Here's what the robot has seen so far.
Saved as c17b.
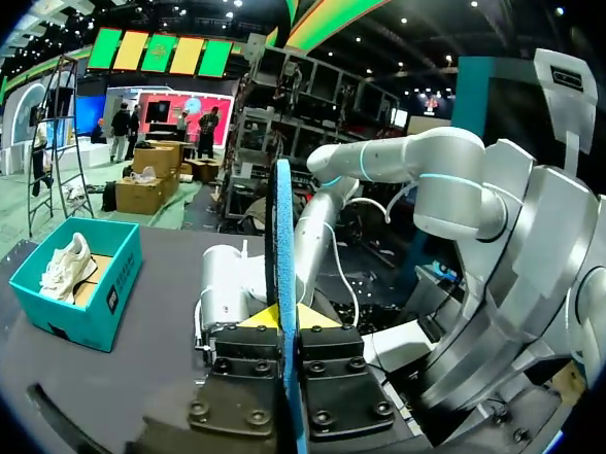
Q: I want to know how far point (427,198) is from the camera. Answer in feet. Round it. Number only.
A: 1
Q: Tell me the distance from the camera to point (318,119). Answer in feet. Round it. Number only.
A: 7
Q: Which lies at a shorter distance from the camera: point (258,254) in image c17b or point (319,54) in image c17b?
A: point (258,254) in image c17b
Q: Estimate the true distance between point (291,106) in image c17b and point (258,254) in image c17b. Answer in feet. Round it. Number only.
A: 6
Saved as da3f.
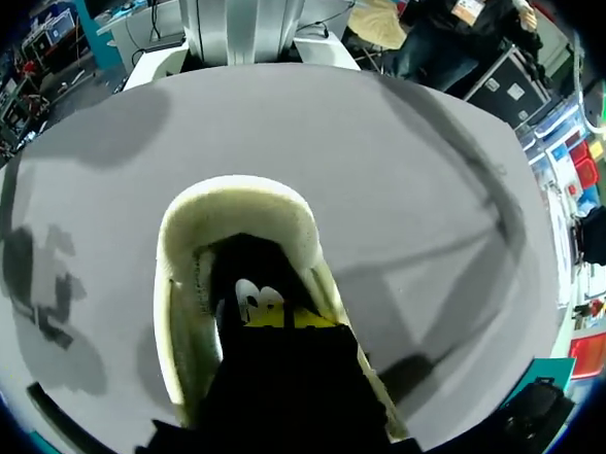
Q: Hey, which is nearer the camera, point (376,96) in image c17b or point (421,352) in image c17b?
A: point (421,352) in image c17b
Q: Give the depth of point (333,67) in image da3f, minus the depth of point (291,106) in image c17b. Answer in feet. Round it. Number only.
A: -6
